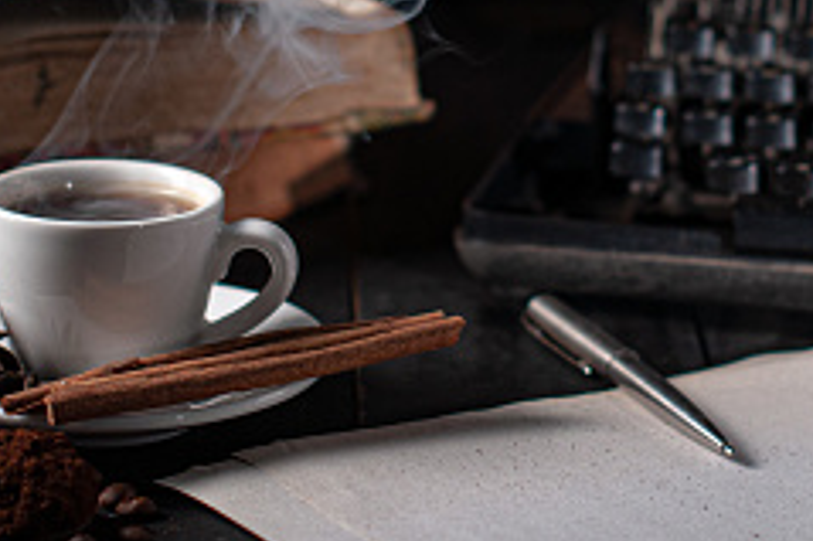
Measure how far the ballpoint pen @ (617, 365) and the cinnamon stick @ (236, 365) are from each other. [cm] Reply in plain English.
Measured in 3D, the distance from the ballpoint pen @ (617, 365) to the cinnamon stick @ (236, 365) is 11.2 centimetres.
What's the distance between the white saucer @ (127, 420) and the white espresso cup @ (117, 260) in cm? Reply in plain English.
Going straight from the white saucer @ (127, 420) to the white espresso cup @ (117, 260) covers 4.2 centimetres.
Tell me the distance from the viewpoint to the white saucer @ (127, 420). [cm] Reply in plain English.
The photo places the white saucer @ (127, 420) at a depth of 67.2 centimetres.
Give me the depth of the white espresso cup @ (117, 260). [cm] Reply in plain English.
The white espresso cup @ (117, 260) is at a depth of 68.4 centimetres.
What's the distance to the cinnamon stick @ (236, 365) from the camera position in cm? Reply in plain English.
In this image, the depth of the cinnamon stick @ (236, 365) is roughly 68.4 centimetres.
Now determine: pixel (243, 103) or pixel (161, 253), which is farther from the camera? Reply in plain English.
Of pixel (243, 103) and pixel (161, 253), the one sitting further away is pixel (243, 103).
